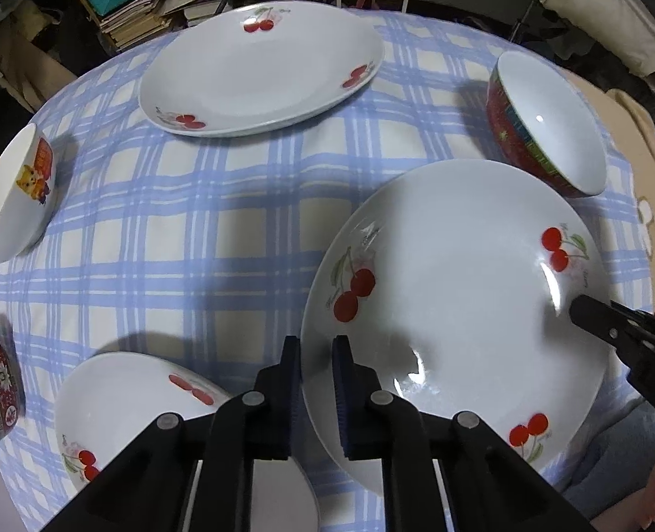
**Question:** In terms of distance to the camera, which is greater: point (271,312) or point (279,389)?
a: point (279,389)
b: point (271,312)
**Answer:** b

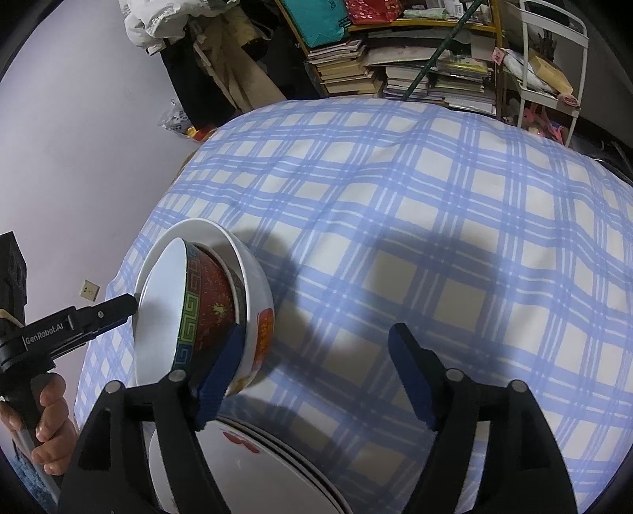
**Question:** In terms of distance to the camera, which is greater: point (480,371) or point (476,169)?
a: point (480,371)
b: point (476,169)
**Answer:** b

